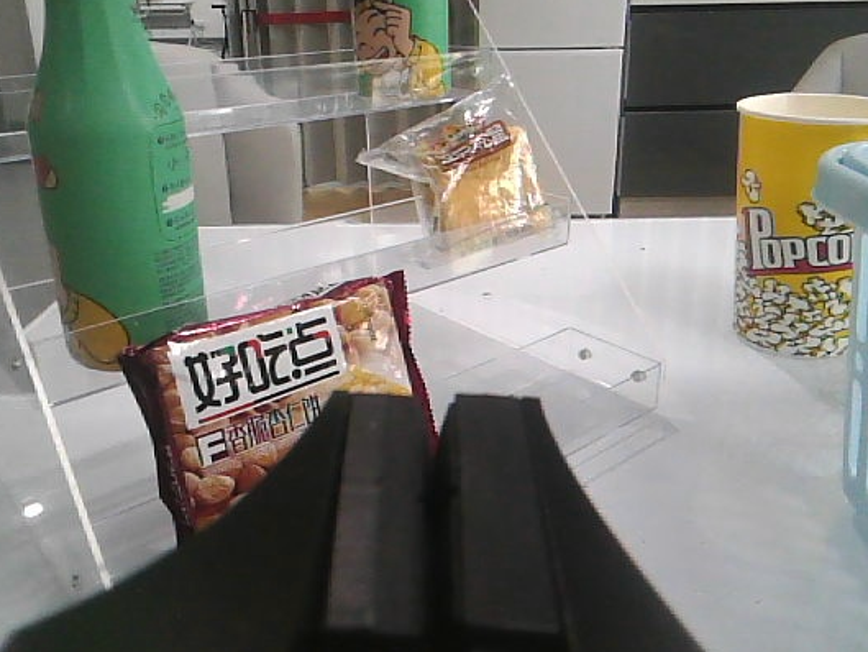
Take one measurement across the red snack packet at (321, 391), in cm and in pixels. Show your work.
True span ≈ 13.5 cm
Opposite edges: (152, 442), (415, 364)
Span in the image = √((415 − 152)² + (442 − 364)²) = 274 px
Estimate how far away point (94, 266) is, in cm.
35.5
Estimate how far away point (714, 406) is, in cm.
53.1
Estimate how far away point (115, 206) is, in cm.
34.8
